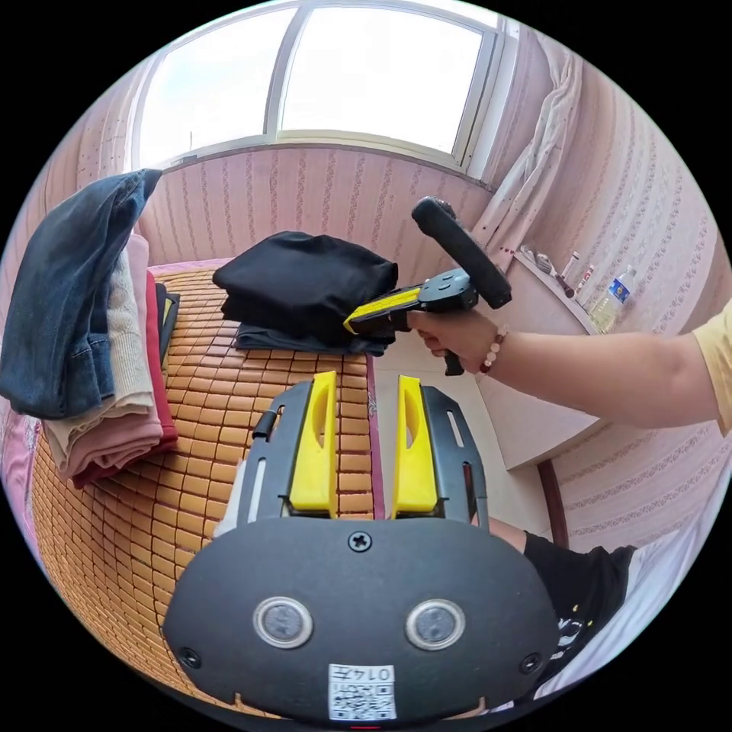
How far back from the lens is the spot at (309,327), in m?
~0.299 m
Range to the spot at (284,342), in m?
~0.302 m
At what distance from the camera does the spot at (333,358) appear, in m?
~0.328 m
